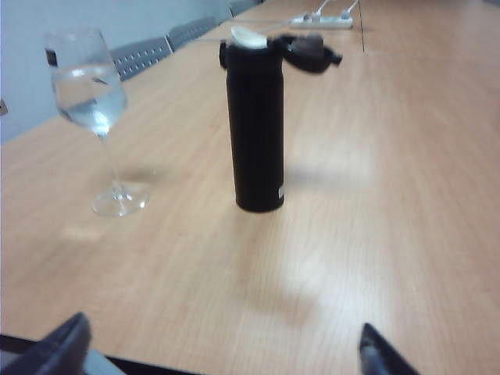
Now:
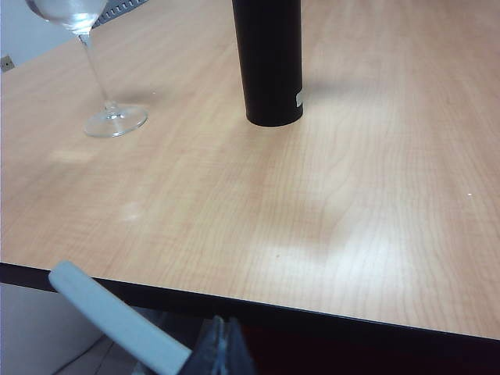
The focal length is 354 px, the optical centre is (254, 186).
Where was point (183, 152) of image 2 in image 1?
[181, 235]
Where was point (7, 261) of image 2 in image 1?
[28, 337]
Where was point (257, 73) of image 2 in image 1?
[247, 172]
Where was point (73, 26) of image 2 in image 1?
[94, 129]
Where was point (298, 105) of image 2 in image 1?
[280, 197]
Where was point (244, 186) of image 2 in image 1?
[233, 271]
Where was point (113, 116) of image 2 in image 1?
[119, 197]
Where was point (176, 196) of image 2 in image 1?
[175, 279]
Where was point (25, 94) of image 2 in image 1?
[35, 165]
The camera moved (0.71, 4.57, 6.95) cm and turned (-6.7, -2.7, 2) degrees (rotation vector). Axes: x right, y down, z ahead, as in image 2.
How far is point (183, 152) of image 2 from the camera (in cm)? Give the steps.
Match in image 1: (181, 235)
Lens distortion: small
Without the rotation = (181, 235) rotated by (6.7, 2.7, -2) degrees = (200, 195)
Shift in y = 195 - 152 = 43 px
Pixels from centre = 195 - 186 = 9 px
Depth = (focal length * move down - pixels from centre * move ahead) / shift = (354 * 4.57 - 9 * 6.95) / 43 = (1617.78 - 62.55) / 43 = 1555.23 / 43 = 36.2 cm
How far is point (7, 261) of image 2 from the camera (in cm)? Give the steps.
Match in image 1: (28, 337)
Lens distortion: small
Without the rotation = (28, 337) rotated by (6.7, 2.7, -2) degrees = (64, 294)
Shift in x = 64 - 7 = 57 px
Pixels from centre = 64 - 254 = -190 px
Depth = (focal length * move right - pixels from centre * move ahead) / shift = (354 * 0.71 - (-190) * 6.95) / 57 = (251.34 - (-1320.5)) / 57 = 1571.84 / 57 = 27.6 cm
